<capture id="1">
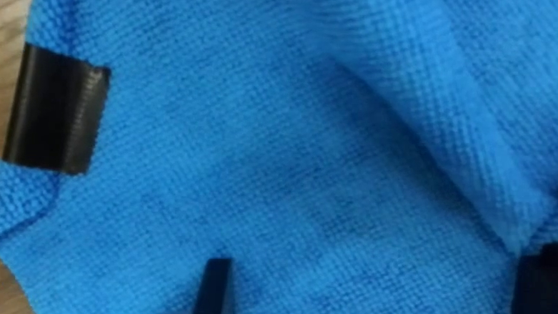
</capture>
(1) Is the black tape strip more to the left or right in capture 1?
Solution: left
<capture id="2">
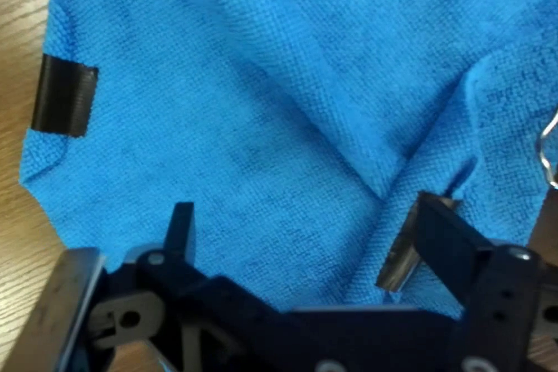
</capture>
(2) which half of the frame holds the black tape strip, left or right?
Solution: left
